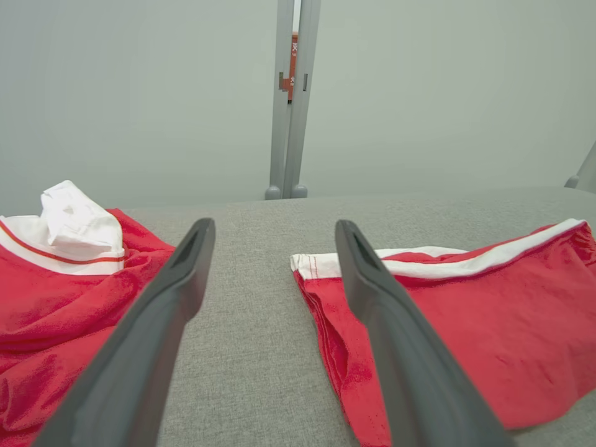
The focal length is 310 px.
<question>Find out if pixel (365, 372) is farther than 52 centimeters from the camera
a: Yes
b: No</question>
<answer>b</answer>
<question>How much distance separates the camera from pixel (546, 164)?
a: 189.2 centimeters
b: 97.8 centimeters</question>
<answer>b</answer>
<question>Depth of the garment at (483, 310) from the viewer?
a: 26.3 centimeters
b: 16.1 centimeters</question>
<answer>a</answer>
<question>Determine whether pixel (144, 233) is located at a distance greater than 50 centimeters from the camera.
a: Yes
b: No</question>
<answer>b</answer>
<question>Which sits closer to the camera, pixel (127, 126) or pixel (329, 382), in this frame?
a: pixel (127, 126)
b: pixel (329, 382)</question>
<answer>b</answer>
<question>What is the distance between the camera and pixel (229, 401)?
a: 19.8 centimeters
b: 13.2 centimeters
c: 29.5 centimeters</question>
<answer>a</answer>
